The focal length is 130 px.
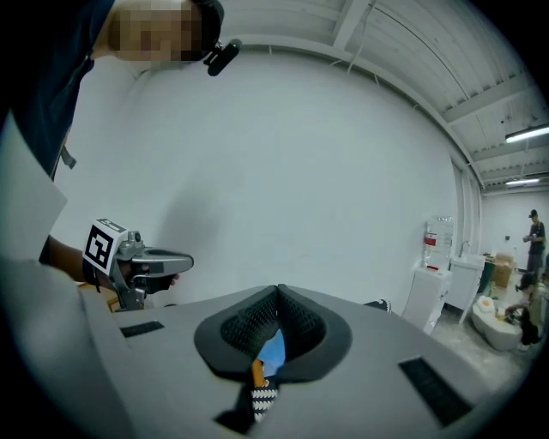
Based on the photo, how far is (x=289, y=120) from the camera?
653 millimetres

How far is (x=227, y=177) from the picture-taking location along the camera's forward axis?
2.105 ft

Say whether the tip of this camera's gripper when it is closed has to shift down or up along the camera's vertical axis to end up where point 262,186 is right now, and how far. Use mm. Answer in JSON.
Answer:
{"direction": "up", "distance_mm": 224}

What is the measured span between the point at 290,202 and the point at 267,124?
1.536 ft

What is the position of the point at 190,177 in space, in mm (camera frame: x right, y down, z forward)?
(-459, -230, 618)

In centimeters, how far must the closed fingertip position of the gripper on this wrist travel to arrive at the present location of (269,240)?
58.5

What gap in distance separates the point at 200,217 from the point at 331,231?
737 millimetres

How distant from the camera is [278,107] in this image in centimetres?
64.1

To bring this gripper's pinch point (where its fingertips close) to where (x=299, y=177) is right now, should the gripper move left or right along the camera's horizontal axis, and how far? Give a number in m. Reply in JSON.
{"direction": "right", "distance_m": 0.140}

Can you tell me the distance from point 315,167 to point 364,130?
1.732 feet

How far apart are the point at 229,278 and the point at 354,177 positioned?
3.152 ft

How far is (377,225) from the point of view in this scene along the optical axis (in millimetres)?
761

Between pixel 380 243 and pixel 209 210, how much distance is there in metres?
1.125

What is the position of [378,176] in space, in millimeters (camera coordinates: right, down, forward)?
(713, -297, 737)

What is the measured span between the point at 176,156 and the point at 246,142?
41.8 cm

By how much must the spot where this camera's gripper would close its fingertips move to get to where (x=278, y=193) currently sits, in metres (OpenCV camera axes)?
(0.023, -0.189, 0.569)

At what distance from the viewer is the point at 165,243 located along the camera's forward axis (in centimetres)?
62.3

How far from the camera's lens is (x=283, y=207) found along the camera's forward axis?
683mm

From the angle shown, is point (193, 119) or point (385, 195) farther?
point (385, 195)

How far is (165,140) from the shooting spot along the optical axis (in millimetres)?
581

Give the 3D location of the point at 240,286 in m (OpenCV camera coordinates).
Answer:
(-0.199, 0.389, 0.686)

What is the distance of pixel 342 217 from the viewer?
0.726 meters

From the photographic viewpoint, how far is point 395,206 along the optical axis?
77.0 cm
